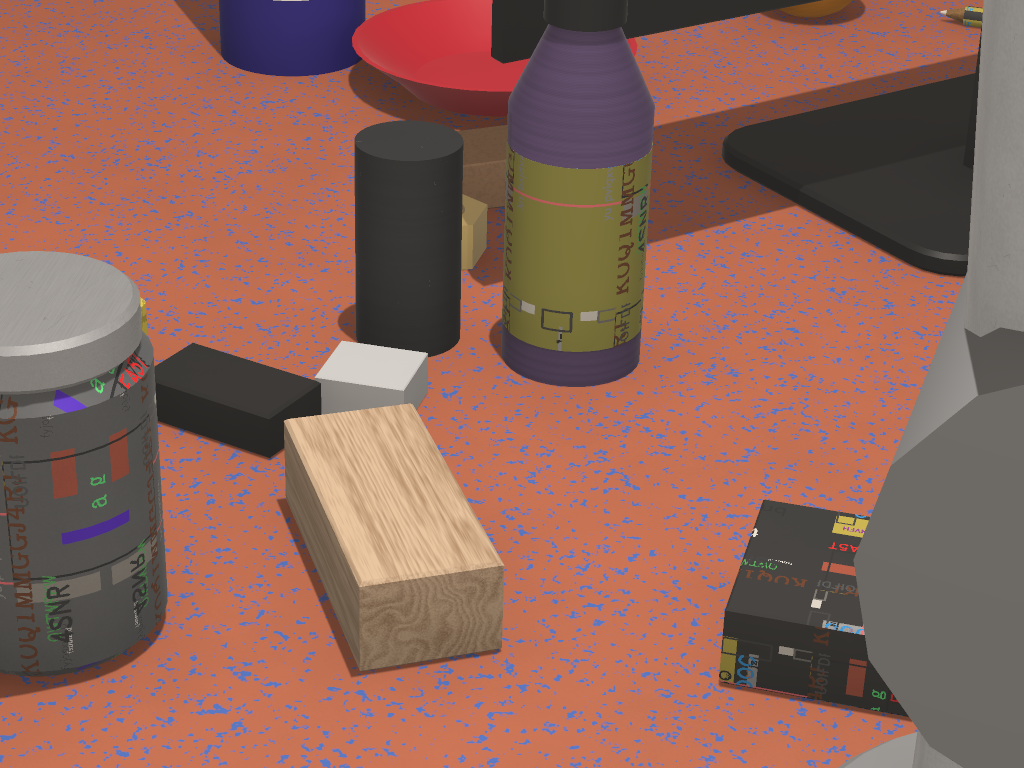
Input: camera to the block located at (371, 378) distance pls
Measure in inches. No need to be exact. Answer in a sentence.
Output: It's 31 inches away.
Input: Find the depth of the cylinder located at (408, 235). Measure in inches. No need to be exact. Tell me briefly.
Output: Roughly 32 inches.
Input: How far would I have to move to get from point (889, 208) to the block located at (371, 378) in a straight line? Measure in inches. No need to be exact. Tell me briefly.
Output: Best guess: 11 inches.
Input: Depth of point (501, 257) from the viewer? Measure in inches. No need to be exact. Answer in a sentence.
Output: I'd estimate 36 inches.
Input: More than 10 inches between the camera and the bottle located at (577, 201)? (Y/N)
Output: Y
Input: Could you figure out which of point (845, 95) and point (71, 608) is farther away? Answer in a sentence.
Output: I think point (845, 95).
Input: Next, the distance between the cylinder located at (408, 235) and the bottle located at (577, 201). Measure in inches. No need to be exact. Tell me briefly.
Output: Roughly 3 inches in a straight line.
